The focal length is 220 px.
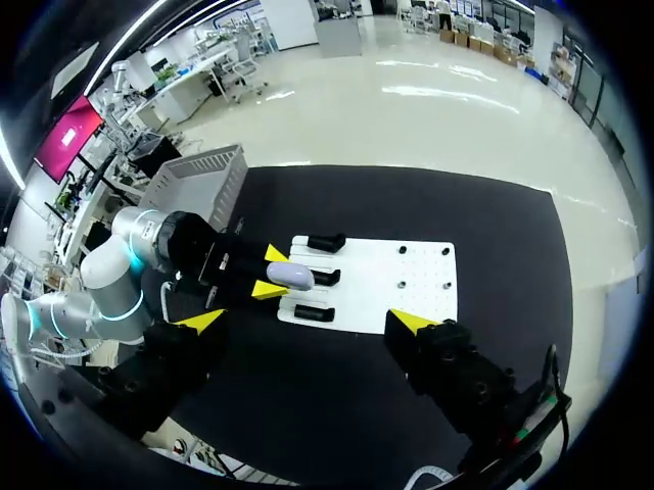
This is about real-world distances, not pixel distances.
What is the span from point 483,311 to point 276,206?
0.456m

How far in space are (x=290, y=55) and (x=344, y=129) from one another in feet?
10.624

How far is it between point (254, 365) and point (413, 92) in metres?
2.613

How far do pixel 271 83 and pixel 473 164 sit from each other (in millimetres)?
2867

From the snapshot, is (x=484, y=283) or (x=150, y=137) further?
(x=150, y=137)

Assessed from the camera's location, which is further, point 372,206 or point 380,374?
point 372,206

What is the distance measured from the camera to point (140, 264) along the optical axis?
0.918 feet

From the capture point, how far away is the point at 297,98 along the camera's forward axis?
2103 mm

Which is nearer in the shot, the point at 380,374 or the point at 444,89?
the point at 380,374

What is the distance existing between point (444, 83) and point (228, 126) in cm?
273.3

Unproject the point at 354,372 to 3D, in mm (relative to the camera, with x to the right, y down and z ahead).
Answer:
(60, 206, 283)

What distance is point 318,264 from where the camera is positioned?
370 millimetres

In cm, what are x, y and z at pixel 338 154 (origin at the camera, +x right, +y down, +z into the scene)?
(17.9, -63.1, 153.7)

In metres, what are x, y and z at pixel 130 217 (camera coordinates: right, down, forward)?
(-0.330, -0.037, 0.281)

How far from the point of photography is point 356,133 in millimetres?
1611

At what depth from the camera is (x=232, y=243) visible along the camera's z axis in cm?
26.7

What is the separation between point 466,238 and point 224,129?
8.626 feet

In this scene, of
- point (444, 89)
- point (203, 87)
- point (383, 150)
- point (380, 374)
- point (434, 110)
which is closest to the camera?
point (380, 374)

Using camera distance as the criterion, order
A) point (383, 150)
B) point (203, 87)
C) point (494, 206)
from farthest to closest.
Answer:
point (203, 87)
point (383, 150)
point (494, 206)

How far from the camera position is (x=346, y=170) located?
0.456m

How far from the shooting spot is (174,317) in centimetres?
38.6

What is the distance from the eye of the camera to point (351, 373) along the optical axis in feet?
0.929

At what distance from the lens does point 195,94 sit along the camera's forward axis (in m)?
2.716
